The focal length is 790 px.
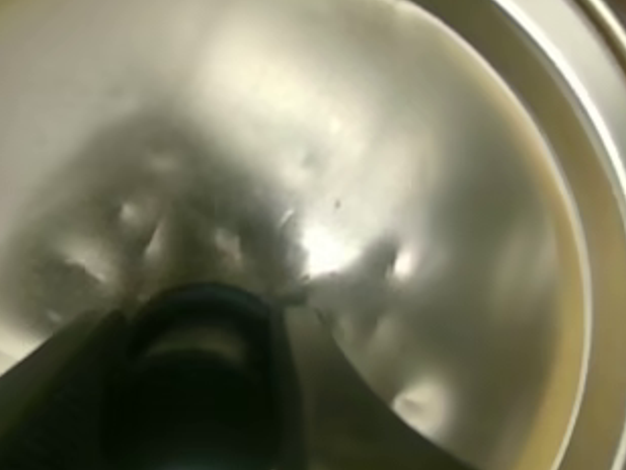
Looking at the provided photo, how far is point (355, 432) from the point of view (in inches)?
3.12

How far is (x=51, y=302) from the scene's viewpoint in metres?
0.139

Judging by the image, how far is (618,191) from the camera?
133 millimetres

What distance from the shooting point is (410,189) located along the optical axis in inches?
5.47

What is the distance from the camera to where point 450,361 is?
14.4 centimetres

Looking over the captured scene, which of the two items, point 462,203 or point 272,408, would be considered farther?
point 462,203

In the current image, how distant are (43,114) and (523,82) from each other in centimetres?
8.2

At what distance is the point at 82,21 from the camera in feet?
0.430

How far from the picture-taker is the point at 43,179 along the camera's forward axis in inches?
5.36

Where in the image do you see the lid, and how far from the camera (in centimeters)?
[177,185], 13.7 centimeters

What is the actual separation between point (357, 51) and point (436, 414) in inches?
2.60

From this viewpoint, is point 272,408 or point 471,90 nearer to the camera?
point 272,408

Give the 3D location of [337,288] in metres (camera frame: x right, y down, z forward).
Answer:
(0.004, 0.009, 0.141)

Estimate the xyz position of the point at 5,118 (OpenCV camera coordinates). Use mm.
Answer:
(-53, -20, 134)

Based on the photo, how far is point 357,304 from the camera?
5.58 inches

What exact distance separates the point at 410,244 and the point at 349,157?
19 mm
